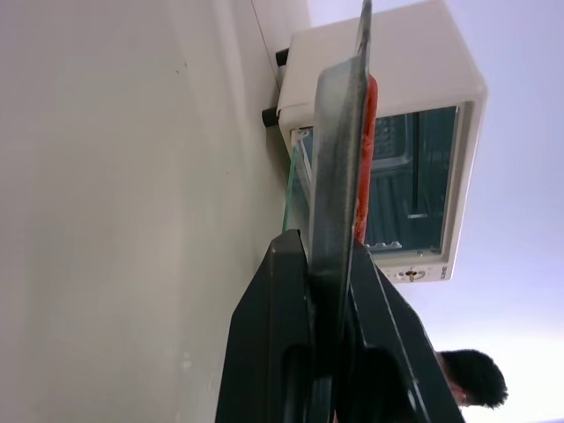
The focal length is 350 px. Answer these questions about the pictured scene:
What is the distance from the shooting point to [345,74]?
0.063m

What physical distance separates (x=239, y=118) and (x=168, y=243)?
0.359ft

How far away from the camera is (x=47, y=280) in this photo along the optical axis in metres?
0.099

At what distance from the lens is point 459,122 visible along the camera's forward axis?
281 mm

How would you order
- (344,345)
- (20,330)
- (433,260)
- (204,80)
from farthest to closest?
(433,260) → (204,80) → (20,330) → (344,345)

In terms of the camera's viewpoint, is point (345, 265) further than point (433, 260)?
No

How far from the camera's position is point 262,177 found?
0.258 m

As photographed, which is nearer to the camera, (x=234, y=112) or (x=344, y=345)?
(x=344, y=345)

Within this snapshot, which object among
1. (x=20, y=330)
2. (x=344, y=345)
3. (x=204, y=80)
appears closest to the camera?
(x=344, y=345)

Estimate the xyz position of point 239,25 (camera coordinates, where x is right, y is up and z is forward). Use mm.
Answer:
(-30, 132, 242)

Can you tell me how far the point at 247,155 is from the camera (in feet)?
0.773

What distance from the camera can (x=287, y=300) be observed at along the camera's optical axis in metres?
0.063

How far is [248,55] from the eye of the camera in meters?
0.254

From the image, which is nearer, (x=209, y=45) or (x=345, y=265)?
(x=345, y=265)

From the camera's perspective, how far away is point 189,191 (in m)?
0.170

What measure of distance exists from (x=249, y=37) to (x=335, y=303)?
247mm

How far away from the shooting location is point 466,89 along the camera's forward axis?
9.73 inches

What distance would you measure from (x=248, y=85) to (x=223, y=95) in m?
0.042

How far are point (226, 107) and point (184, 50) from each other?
0.046 metres

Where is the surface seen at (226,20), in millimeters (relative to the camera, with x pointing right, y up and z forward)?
(-35, 124, 222)

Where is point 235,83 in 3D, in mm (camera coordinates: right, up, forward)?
(-30, 85, 227)

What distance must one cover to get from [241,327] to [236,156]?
168 millimetres

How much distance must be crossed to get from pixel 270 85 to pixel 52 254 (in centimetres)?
23.1
